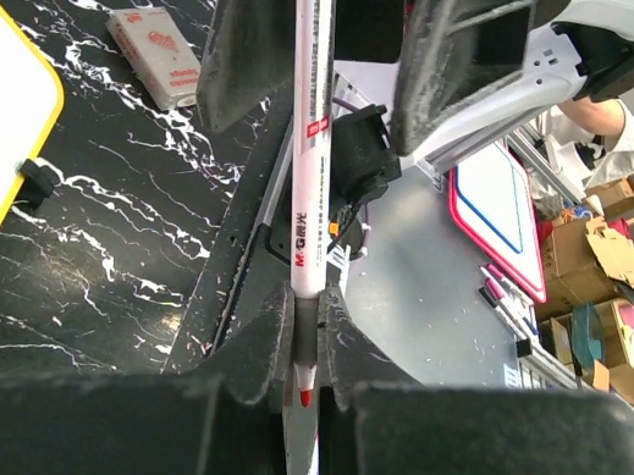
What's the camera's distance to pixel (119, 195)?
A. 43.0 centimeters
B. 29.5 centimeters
A
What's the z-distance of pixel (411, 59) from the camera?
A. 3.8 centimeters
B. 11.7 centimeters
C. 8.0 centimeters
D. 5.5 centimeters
B
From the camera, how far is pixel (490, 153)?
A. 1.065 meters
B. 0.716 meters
A
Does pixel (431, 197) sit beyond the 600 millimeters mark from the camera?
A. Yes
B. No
A
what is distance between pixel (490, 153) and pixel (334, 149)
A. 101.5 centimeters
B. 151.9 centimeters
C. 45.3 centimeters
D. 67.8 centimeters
D
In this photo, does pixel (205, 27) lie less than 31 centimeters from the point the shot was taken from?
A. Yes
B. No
B
